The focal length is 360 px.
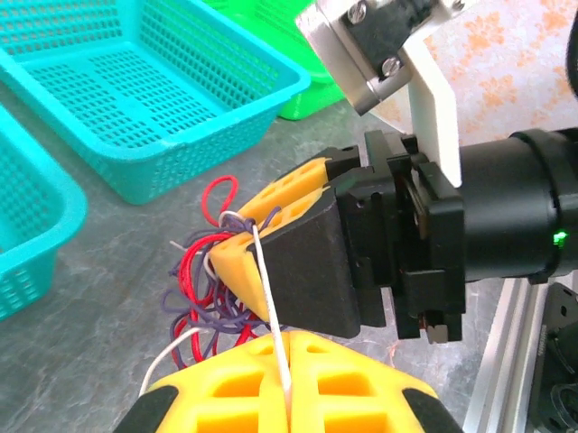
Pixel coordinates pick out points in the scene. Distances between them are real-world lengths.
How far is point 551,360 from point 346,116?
41.7cm

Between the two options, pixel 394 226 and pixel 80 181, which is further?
pixel 80 181

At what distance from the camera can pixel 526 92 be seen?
53.8 cm

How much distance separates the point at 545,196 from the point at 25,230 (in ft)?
1.129

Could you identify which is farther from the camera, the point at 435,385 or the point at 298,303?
the point at 435,385

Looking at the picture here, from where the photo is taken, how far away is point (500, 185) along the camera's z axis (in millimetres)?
126

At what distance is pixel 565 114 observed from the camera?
52.3 cm

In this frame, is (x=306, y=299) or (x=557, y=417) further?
(x=557, y=417)

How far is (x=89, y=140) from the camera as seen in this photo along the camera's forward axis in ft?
0.856

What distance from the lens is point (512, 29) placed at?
51.0 cm

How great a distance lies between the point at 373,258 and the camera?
0.132m

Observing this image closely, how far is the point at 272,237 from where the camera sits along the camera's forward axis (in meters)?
0.130

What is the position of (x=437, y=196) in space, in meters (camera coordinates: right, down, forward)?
(0.045, -0.006, 0.104)

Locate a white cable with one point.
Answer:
[266,289]

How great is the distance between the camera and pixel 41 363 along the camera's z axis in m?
0.255

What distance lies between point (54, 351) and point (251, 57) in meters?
0.372

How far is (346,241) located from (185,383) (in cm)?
8.0

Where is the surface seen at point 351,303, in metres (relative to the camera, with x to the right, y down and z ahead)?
(0.026, 0.033, 0.137)
